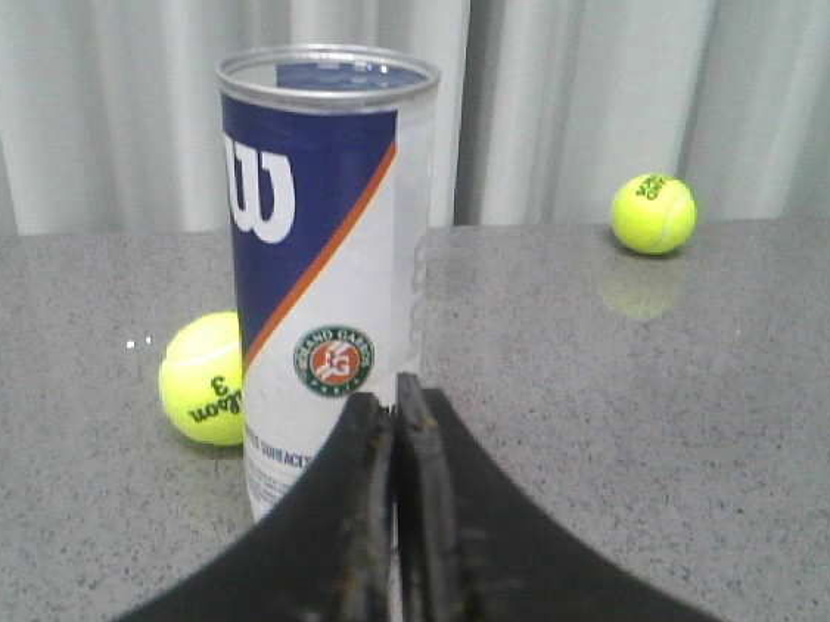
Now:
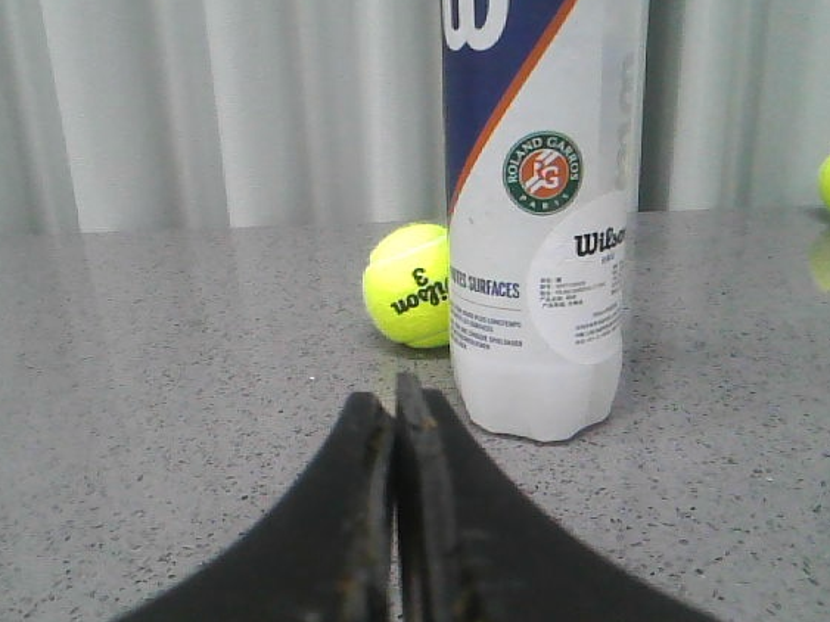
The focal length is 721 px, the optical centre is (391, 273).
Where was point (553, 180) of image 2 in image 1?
[344, 368]
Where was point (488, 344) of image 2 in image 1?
hidden
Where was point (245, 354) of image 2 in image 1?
[25, 456]
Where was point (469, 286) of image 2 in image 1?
[261, 450]
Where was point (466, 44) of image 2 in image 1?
[253, 231]
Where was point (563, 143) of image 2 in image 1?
[354, 335]
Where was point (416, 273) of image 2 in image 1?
[215, 382]
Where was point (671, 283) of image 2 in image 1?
[474, 335]
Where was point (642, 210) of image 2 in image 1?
[456, 223]
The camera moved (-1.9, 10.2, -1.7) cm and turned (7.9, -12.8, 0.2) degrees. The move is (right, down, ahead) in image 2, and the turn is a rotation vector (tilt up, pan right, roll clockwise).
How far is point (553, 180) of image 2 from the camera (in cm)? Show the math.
Same point in image 1: (344, 368)
Lens distortion: small
Corrected for the turn = (344, 368) rotated by (-7.9, 12.8, -0.2) degrees = (508, 474)
Shift in y = 474 - 180 = 294 px
Pixels from centre = 474 - 273 = 201 px
Depth = (focal length * move down - pixels from centre * move ahead) / shift = (721 * 10.2 - 201 * (-1.7)) / 294 = (7354.2 - (-341.7)) / 294 = 7695.9 / 294 = 26.2 cm
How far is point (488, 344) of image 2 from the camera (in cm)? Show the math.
Same point in image 1: hidden, so can't triangulate
Depth ~ 29.2 cm
